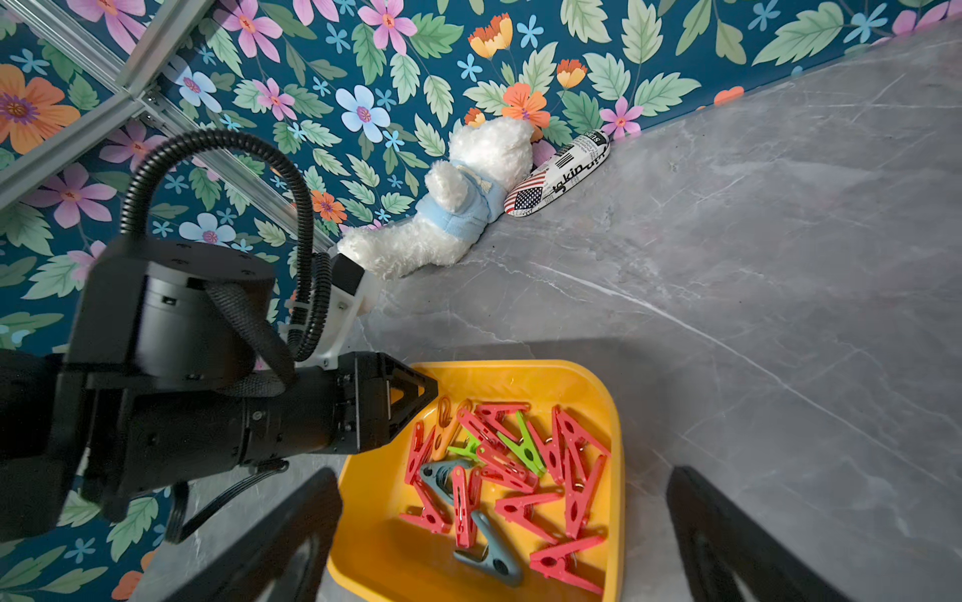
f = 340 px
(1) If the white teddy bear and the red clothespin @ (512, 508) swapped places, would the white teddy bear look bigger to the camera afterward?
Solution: yes
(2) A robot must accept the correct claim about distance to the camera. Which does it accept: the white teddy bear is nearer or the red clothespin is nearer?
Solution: the red clothespin is nearer
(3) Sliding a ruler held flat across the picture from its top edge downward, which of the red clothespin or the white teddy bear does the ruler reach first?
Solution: the white teddy bear
